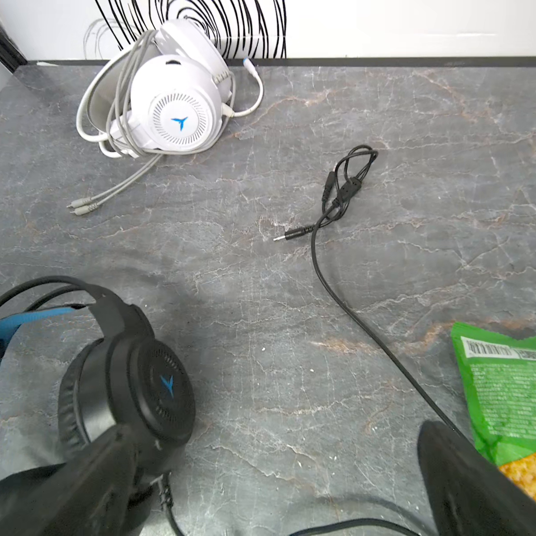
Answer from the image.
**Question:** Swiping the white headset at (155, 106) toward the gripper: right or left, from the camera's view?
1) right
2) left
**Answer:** 1)

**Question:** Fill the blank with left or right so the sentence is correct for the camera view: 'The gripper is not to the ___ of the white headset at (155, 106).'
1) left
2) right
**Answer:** 1)

